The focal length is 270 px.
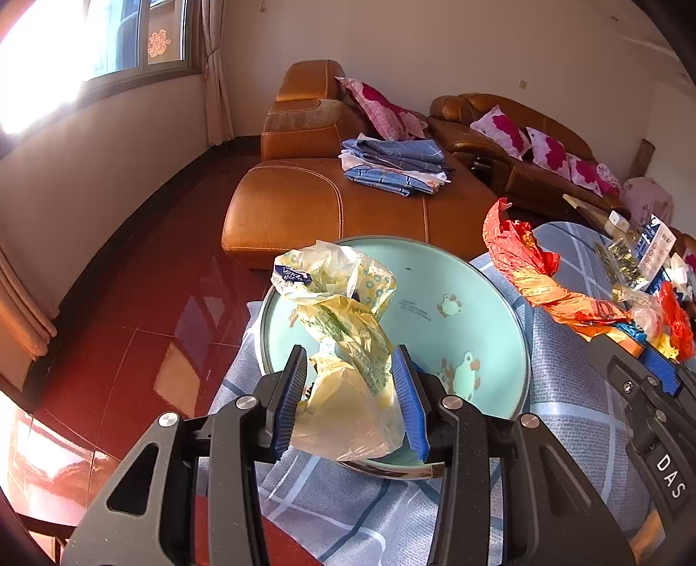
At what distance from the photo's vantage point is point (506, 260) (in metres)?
0.13

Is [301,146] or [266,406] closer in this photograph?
[266,406]

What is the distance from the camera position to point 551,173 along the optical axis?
1595 millimetres

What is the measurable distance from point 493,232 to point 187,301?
107.3 centimetres

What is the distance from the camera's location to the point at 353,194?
792mm

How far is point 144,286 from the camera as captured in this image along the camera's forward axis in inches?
37.46

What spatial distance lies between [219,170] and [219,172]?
2.4 centimetres

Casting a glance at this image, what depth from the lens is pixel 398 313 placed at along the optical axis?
1.074 ft

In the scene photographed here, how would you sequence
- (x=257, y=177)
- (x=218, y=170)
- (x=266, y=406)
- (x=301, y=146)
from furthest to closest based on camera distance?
(x=218, y=170) → (x=301, y=146) → (x=257, y=177) → (x=266, y=406)

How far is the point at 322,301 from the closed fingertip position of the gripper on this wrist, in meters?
0.03

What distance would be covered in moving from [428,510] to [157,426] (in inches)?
9.63

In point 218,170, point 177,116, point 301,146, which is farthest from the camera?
point 218,170

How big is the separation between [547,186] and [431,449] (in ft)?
7.10

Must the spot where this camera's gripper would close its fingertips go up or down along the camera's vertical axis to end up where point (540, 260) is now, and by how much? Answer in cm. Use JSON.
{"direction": "up", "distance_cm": 4.9}

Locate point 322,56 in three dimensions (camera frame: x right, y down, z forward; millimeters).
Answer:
(-231, -2008, 1705)

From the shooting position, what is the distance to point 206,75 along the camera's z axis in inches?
57.72

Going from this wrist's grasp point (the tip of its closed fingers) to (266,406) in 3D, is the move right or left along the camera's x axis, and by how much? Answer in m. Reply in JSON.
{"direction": "left", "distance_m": 0.025}

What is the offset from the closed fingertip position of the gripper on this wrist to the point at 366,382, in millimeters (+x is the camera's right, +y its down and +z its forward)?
(7, 5, -26)

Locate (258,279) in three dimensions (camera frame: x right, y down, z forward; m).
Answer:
(-0.360, -0.027, 1.036)

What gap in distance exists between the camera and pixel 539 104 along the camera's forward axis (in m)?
1.76

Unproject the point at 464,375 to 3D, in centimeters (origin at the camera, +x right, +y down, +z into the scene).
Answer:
(12.9, 9.9, 26.8)

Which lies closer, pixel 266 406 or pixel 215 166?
pixel 266 406

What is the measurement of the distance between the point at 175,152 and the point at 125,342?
1.47 m

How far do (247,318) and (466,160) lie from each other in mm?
1587

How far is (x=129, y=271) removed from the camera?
1005 millimetres

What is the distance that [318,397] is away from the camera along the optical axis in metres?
0.09

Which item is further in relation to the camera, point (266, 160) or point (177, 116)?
point (177, 116)
